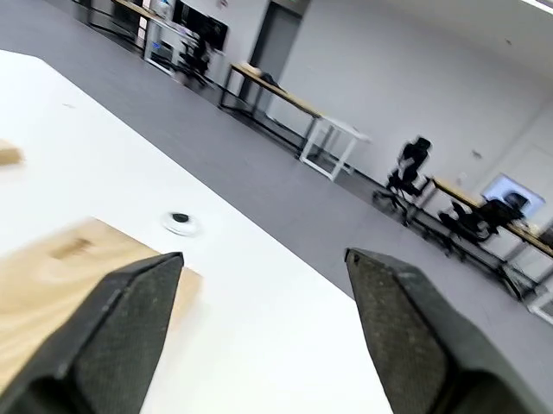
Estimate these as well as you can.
Looking at this photo, what's the depth of the point at (x=140, y=272)? Roughly is fine. Answer: approx. 0.07 metres
Give the depth of the point at (x=137, y=315) relative to the camera. Roughly is fine. Answer: approx. 0.07 metres
Give the 3D distance separating the point at (x=190, y=234) and the point at (x=140, y=272). Roughly is fine. Answer: approx. 0.29 metres
Which is closer to where the photo was taken from, the point at (x=190, y=234) or the point at (x=409, y=314)? Answer: the point at (x=409, y=314)
Tell me the distance from the viewpoint to the point at (x=409, y=330). Roughly is fine. Answer: approx. 0.06 metres
Need depth of the point at (x=43, y=360) from the camera. Roughly is fine. Answer: approx. 0.05 metres
At what distance from the camera does the point at (x=388, y=309) appear? Roughly is fine. Answer: approx. 0.07 metres
In three-dimensional space, how far apart are the point at (x=409, y=314) and the point at (x=43, y=360)? Roughly is fine. Answer: approx. 0.08 metres
